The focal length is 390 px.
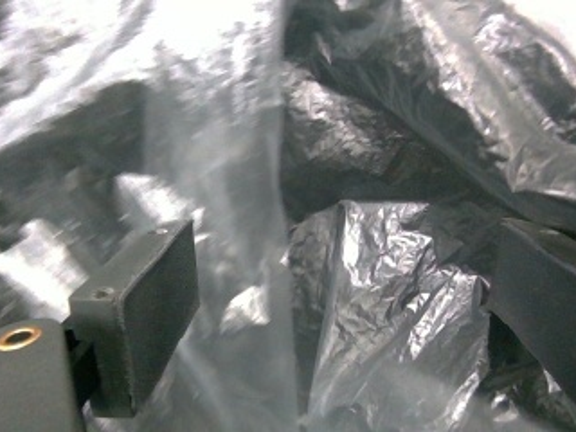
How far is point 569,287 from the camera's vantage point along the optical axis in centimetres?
6.7

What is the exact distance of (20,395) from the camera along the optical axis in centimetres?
5.1

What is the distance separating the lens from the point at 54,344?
60 millimetres

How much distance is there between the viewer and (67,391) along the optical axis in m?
0.052

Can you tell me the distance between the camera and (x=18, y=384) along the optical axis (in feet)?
0.174

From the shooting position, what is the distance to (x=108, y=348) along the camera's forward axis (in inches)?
2.60

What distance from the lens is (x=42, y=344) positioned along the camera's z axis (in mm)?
60
